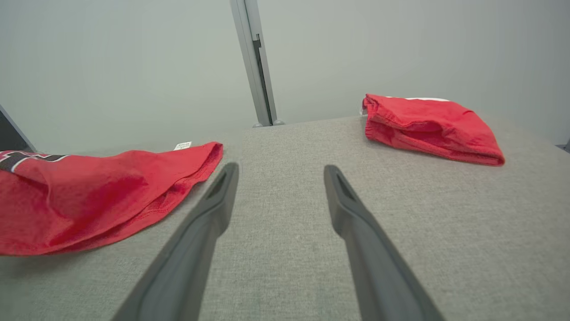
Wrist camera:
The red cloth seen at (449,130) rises 2 inches from the table.
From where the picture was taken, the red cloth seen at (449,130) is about 9 inches away.
